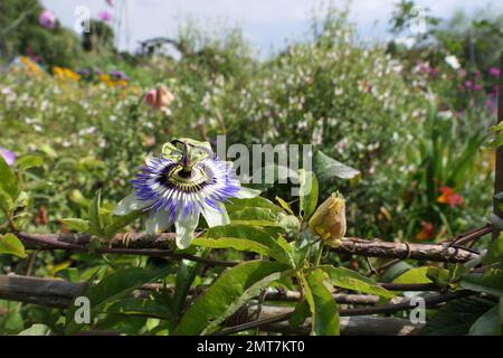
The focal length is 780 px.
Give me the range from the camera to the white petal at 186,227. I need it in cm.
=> 53.9 cm
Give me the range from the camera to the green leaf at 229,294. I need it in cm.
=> 47.7 cm
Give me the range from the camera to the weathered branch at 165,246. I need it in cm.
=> 57.5 cm
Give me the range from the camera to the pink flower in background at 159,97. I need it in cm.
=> 144.2 cm
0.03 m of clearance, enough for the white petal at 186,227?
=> Yes
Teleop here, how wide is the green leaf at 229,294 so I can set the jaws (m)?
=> 0.022 m
